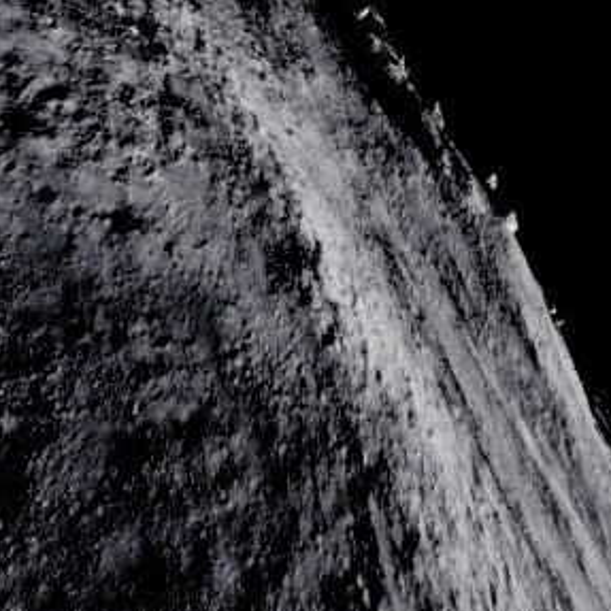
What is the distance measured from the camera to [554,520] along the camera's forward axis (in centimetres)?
4649

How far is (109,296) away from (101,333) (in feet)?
3.28

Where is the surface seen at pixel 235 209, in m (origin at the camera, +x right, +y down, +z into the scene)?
(-2.21, -3.09, 21.03)

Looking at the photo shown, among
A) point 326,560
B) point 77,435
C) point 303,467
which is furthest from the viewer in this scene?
point 303,467

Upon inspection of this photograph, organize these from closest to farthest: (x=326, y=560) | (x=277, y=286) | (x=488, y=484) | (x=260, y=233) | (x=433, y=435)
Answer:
(x=326, y=560) < (x=277, y=286) < (x=260, y=233) < (x=433, y=435) < (x=488, y=484)

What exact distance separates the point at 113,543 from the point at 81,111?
33.0 ft

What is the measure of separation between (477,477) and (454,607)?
13029mm

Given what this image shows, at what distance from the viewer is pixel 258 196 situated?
23959 millimetres

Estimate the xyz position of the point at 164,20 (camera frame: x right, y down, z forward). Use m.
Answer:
(-5.74, -11.64, 26.17)

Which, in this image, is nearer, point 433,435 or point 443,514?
point 443,514

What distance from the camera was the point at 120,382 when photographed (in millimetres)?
12147

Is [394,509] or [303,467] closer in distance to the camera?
[303,467]

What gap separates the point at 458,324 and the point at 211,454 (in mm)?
46226

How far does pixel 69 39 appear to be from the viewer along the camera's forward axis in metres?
17.2

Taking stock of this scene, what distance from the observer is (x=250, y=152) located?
26645mm

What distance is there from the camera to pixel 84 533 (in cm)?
999

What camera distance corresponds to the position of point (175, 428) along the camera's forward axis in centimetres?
1274

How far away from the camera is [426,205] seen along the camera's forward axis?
72168 mm

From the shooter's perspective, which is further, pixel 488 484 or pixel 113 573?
pixel 488 484

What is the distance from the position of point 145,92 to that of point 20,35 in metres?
5.00

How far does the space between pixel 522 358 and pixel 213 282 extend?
61674 mm

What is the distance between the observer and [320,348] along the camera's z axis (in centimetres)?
2074

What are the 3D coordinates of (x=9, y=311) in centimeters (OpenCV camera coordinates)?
(-468, 3, 1088)
